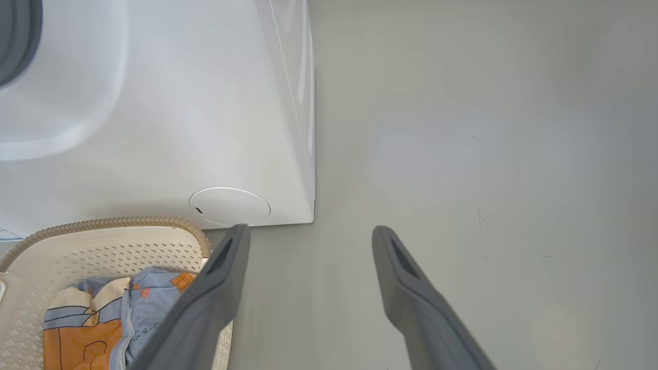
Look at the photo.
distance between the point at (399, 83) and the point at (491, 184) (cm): 26.4
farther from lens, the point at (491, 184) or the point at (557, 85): point at (557, 85)
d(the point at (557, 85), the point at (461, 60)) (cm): 17.1
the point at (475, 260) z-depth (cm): 41.4
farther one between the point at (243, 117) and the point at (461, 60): point at (461, 60)
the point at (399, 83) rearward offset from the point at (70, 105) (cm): 35.1
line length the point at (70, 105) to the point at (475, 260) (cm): 48.7
